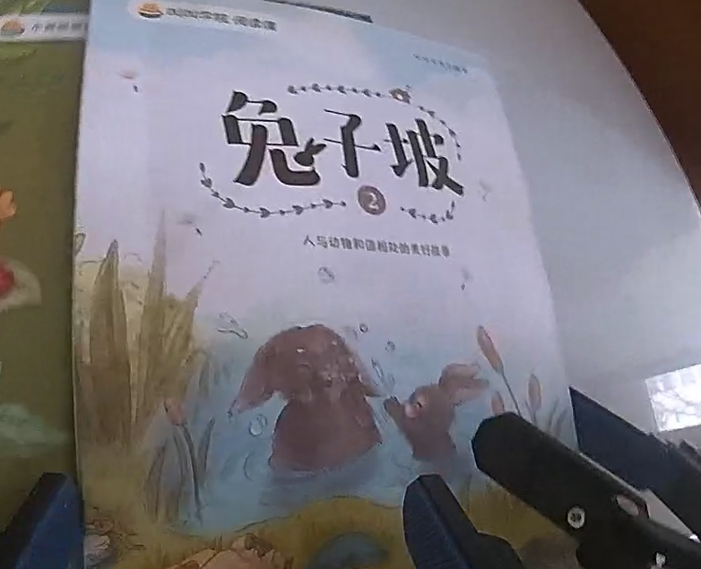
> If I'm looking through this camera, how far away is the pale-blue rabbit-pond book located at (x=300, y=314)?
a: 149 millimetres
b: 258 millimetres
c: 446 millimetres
a: 149 millimetres
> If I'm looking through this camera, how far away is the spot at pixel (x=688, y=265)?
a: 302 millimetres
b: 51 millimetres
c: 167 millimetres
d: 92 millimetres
a: 302 millimetres
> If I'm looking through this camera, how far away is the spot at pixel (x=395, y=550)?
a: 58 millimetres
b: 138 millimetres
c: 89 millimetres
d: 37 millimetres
b: 138 millimetres
